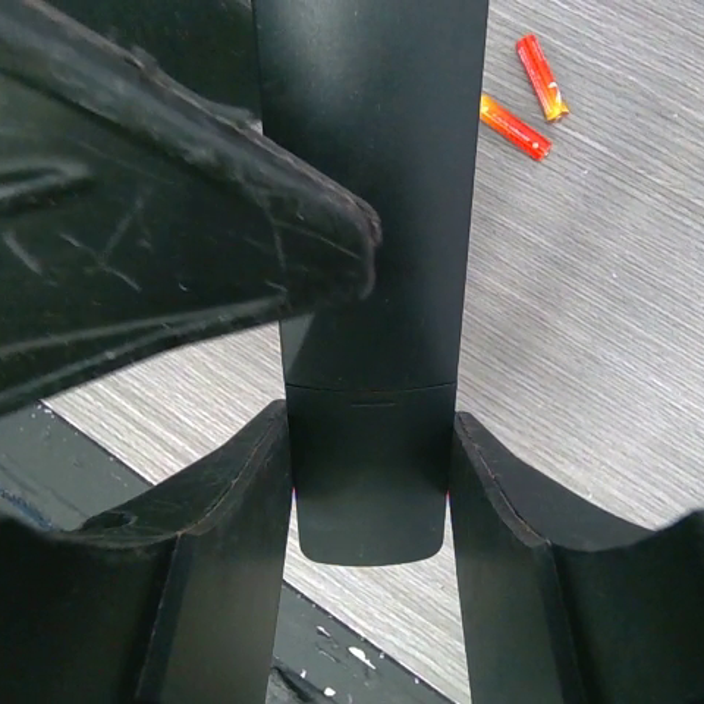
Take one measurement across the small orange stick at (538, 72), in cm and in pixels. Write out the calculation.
Real size ≈ 4.3 cm
Opposite edges: (523, 37), (559, 118)
Size in pixels = sqrt((559 - 523)^2 + (118 - 37)^2) = 89 px
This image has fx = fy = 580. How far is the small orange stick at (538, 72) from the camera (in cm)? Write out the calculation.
Distance = focal length * real size / size in pixels = 580 * 4.3 / 89 = 28.0 cm
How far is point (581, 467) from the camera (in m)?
0.289
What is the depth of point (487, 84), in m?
0.290
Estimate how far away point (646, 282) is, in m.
0.281
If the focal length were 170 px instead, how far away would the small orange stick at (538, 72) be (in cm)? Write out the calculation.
Distance = focal length * real size / size in pixels = 170 * 4.3 / 89 = 8.2 cm
